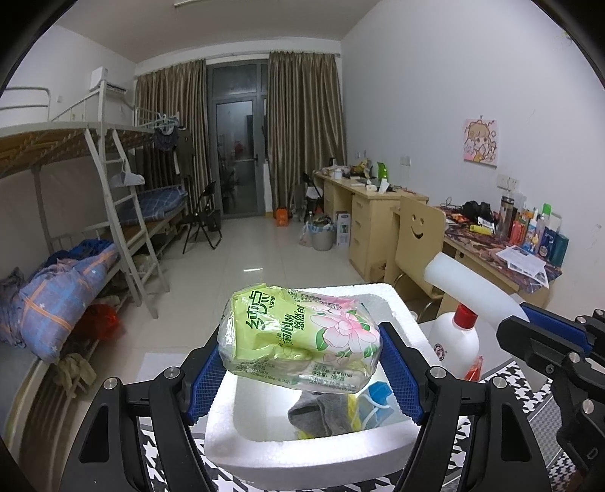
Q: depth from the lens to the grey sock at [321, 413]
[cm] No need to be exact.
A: The grey sock at [321, 413] sits about 20 cm away.
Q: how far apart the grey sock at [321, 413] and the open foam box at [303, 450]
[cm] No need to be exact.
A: About 11 cm, straight-line.
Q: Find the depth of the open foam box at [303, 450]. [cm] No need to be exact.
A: Around 10 cm.
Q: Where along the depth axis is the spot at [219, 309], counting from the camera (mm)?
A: Approximately 1643 mm.
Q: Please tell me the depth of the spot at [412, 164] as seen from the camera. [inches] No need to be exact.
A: 72 in or so.
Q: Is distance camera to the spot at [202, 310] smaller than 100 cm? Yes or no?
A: no
